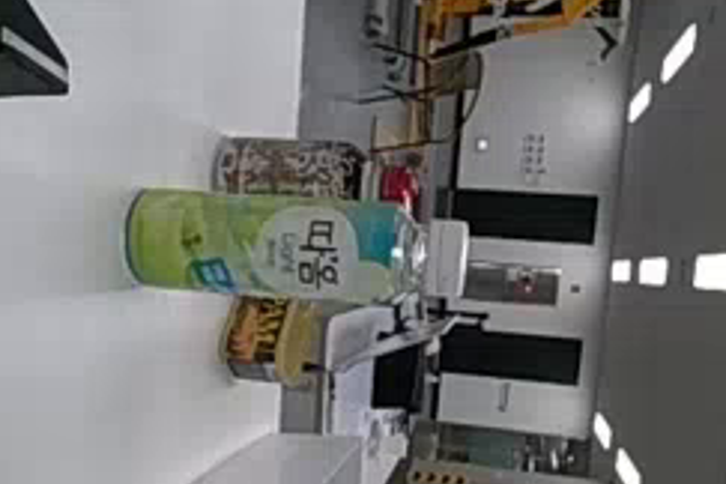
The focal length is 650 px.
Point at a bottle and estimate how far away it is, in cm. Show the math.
Location: (318, 249)
Endpoints: (293, 295), (300, 197)
Size in pixels = √((300 − 293)² + (295 − 197)²) = 98 px
True size ≈ 5.1 cm
Distance = focal length × true size ÷ size in pixels = 650 × 5.1 ÷ 98 = 33.8 cm
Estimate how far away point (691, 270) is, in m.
5.768
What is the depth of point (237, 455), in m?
0.526
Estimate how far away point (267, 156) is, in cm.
43.5
